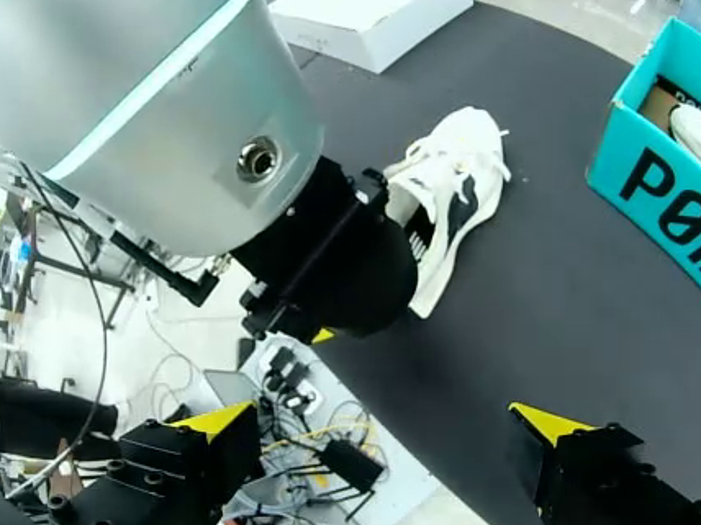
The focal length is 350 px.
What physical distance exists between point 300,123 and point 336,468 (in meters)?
1.122

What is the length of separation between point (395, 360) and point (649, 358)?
1.033 ft

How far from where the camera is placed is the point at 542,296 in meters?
0.354

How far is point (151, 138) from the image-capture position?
0.074m

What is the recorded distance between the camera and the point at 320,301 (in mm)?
178

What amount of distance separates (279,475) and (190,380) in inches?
28.63

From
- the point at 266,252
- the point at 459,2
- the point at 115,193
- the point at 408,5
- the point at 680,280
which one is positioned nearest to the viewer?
the point at 115,193

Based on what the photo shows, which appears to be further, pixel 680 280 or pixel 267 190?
pixel 680 280

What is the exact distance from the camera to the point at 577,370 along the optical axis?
1.027 feet

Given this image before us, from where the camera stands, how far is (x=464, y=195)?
0.364 m

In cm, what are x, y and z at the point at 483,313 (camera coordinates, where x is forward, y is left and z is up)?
(37.6, -15.3, -5.8)

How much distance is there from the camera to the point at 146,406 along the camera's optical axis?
1585 mm

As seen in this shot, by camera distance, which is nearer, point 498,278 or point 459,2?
point 498,278

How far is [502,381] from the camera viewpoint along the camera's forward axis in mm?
344

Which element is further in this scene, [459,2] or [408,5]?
[459,2]

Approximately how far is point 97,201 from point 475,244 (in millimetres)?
392

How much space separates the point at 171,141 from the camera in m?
0.079

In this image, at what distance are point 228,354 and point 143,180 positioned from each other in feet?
4.926

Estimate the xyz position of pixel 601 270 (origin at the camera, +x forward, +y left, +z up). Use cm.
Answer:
(33.2, -29.6, -0.4)

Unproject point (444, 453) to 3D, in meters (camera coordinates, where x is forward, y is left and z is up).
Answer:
(0.343, -0.105, -0.219)

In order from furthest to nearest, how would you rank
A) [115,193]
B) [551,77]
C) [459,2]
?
1. [459,2]
2. [551,77]
3. [115,193]

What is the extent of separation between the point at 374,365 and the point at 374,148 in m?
0.316

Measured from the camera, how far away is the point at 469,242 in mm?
408
